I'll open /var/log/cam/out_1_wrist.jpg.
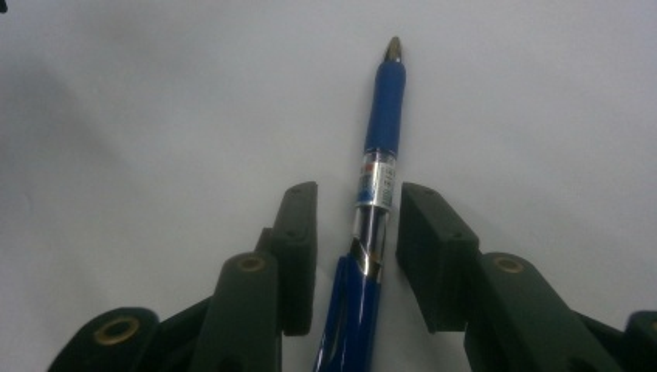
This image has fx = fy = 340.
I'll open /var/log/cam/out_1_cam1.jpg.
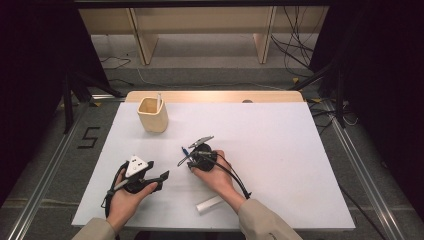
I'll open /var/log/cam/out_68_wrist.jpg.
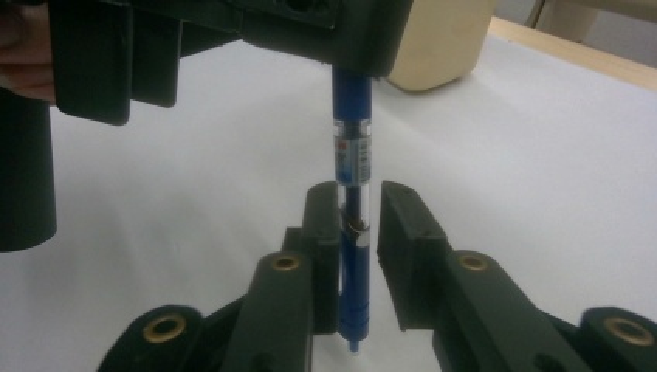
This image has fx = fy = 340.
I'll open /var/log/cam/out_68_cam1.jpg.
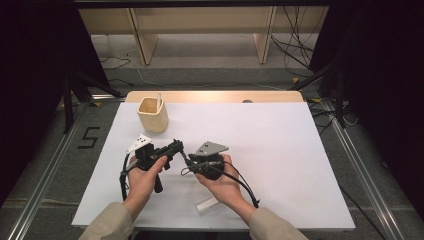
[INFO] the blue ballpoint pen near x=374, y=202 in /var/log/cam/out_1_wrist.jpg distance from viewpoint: 104 mm.
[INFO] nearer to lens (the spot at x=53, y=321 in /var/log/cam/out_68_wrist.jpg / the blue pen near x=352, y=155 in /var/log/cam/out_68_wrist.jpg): The blue pen near x=352, y=155 in /var/log/cam/out_68_wrist.jpg.
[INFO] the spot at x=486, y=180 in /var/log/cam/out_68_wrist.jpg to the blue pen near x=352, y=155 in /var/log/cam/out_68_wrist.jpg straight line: 172 mm.
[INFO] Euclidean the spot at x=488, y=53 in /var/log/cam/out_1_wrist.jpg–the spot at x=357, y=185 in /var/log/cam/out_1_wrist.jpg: 79 mm.
